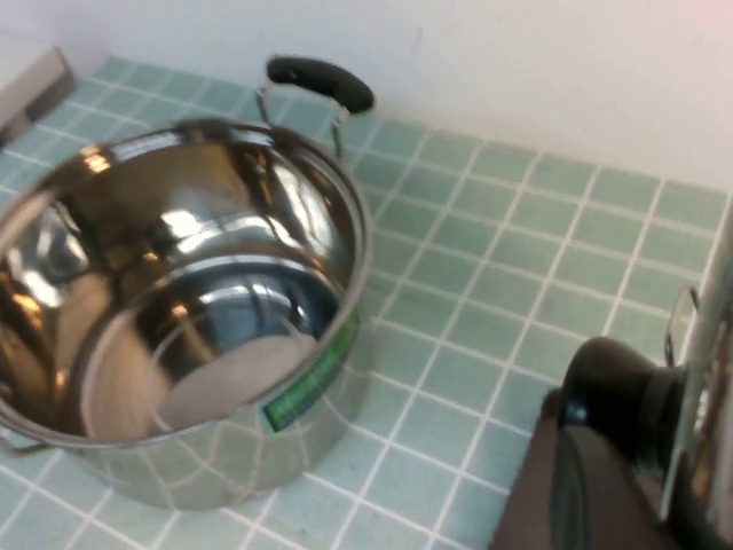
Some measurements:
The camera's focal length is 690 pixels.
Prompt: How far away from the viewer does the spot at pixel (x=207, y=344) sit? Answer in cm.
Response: 48.8

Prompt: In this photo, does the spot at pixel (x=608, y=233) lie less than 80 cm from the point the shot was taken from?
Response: Yes.

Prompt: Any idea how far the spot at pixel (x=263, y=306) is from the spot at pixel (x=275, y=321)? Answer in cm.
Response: 1.5

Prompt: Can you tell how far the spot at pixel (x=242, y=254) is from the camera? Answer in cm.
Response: 50.4

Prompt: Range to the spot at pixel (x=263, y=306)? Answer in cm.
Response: 49.8

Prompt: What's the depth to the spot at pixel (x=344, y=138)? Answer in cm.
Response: 60.2

